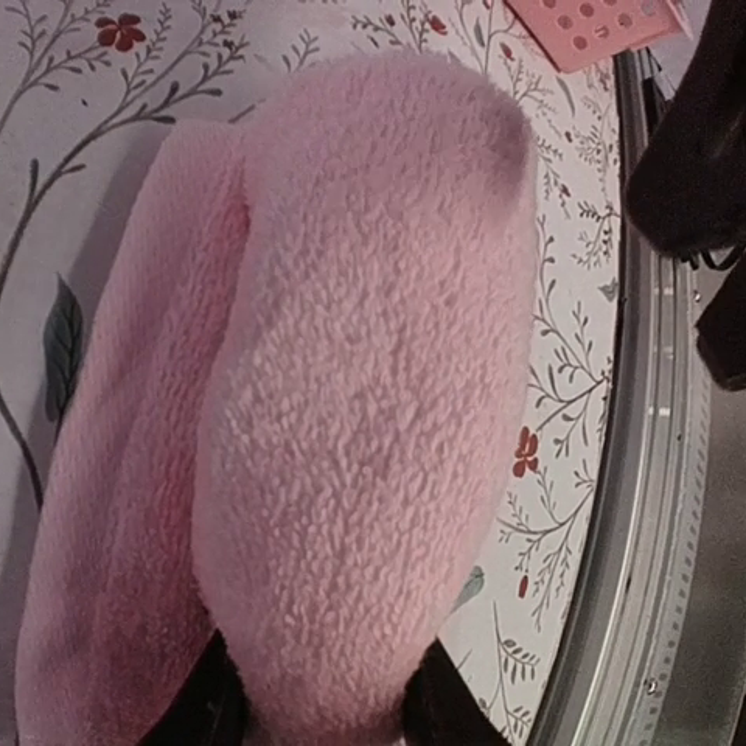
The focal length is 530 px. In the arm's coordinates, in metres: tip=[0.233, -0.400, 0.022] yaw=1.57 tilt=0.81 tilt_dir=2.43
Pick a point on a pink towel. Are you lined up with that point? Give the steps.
Pink towel: at (362, 411)
Where the gripper would land if lowered straight down: (323, 633)
Gap right in the image: about -0.011 m, after correcting for the viewing angle (in raw pixels, the point is right of the landing spot)
Gap up in the image: about 0.043 m
Image right, in the arm's axes = (cos(yaw), sin(yaw)) = (cos(1.57), sin(1.57)) = (0.001, 1.000)
Image up, in the arm's axes = (-sin(yaw), cos(yaw)) = (-1.000, 0.001)
Move = gap right * image right + gap up * image up = -0.011 * (0.001, 1.000) + 0.043 * (-1.000, 0.001) = (-0.043, -0.011) m
Goal = tip + move = (0.233, -0.400) + (-0.043, -0.011) = (0.190, -0.411) m
Distance to move = sqrt((-0.043)^2 + (-0.011)^2) = 0.044 m
Lined up (within 0.02 m)? 0.044 >= 0.02, so no
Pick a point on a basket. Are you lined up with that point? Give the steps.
Basket: at (580, 31)
Where the gripper would land if lowered straight down: (323, 633)
Gap right in the image: about 0.179 m
Gap up in the image: about 0.253 m
Image right, in the arm's axes = (cos(yaw), sin(yaw)) = (cos(1.57), sin(1.57)) = (0.001, 1.000)
Image up, in the arm's axes = (-sin(yaw), cos(yaw)) = (-1.000, 0.001)
Move = gap right * image right + gap up * image up = 0.179 * (0.001, 1.000) + 0.253 * (-1.000, 0.001) = (-0.253, 0.179) m
Goal = tip + move = (0.233, -0.400) + (-0.253, 0.179) = (-0.020, -0.221) m
Distance to move = sqrt((-0.253)^2 + 0.179^2) = 0.310 m
Lined up (within 0.02 m)? 0.310 >= 0.02, so no
